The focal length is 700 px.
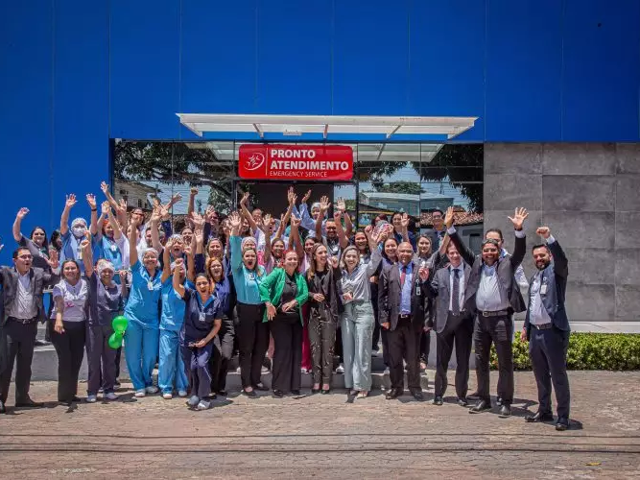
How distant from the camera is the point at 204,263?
9.90m

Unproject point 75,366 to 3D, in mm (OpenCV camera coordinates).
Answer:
(-3244, 1672, 9214)

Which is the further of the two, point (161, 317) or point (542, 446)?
point (161, 317)

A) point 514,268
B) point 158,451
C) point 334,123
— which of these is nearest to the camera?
point 158,451

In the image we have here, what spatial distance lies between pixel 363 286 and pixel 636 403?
12.9ft

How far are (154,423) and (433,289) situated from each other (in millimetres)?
4002

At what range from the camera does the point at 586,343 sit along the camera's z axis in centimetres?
1152

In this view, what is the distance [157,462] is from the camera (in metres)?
6.75

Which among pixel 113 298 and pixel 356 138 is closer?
pixel 113 298

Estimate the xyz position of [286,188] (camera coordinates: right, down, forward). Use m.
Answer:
(-0.75, -1.14, 15.48)

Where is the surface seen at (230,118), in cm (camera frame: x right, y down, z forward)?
(-166, -226, 1298)

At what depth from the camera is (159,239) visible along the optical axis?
10633 millimetres

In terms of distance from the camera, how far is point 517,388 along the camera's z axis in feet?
33.5

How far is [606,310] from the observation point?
1552cm

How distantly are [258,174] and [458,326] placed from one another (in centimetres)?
750

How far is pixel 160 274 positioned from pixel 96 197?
19.3 feet

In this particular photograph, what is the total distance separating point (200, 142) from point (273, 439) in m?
9.22

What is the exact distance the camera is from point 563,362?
26.4 feet

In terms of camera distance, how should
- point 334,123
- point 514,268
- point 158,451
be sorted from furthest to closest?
point 334,123 → point 514,268 → point 158,451

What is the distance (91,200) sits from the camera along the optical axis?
437 inches

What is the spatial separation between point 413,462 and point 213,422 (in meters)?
2.59

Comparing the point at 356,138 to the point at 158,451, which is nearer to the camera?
the point at 158,451

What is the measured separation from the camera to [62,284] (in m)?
9.19
